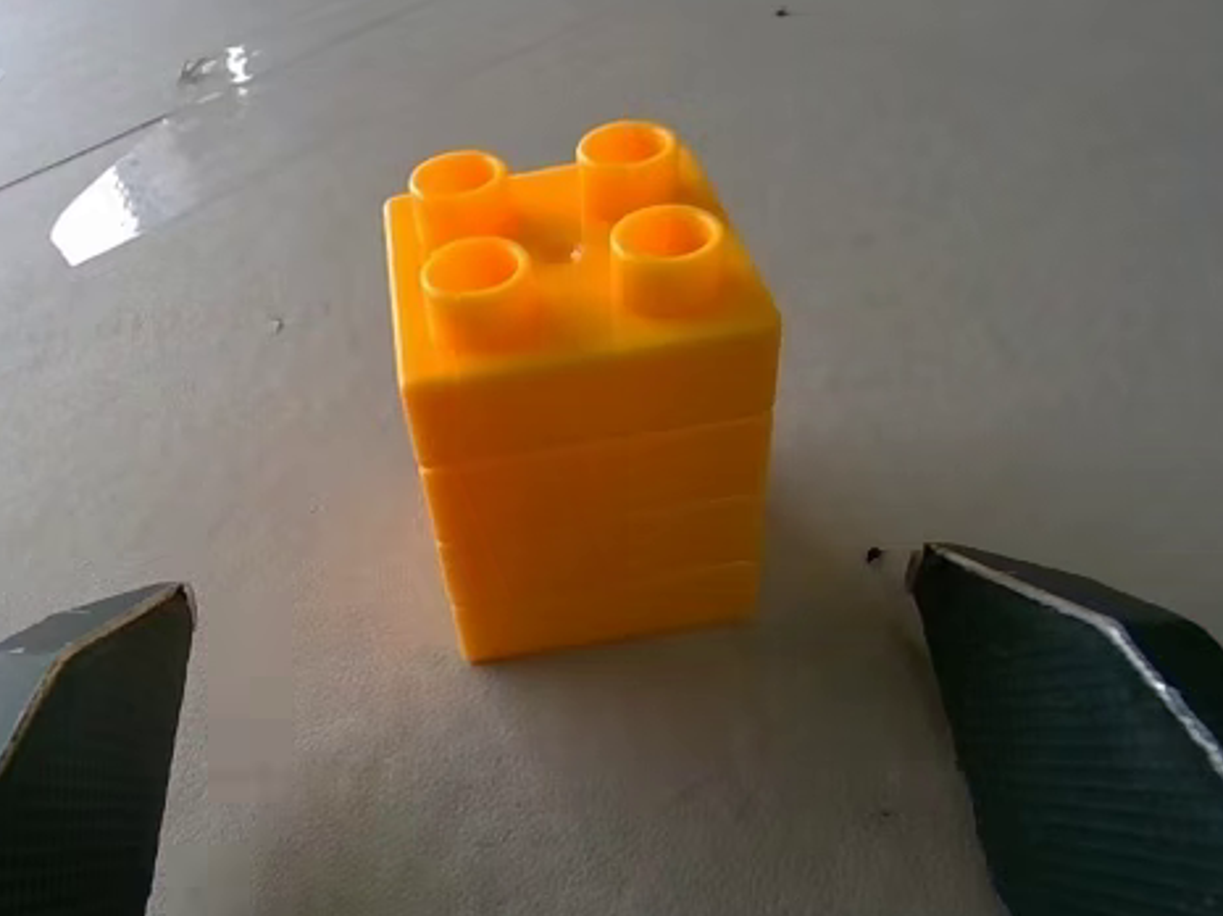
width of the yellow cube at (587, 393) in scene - 3.2 centimetres
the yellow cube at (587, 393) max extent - 4.9 centimetres
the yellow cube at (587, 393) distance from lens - 8.8 centimetres
